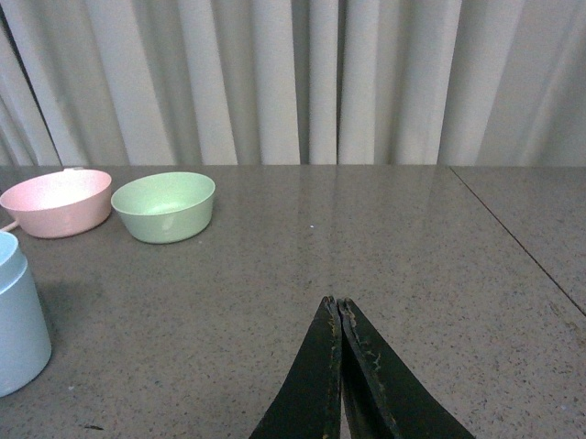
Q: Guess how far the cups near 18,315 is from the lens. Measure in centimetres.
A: About 23.7 centimetres.
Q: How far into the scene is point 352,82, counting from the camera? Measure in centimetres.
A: Close to 55.7 centimetres.
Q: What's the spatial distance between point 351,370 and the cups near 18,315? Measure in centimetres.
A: Just about 25.2 centimetres.
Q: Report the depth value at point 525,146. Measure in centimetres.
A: Roughly 62.9 centimetres from the viewpoint.
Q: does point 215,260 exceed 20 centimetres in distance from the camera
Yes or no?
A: yes
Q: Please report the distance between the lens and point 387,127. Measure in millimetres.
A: Looks like 621 millimetres.
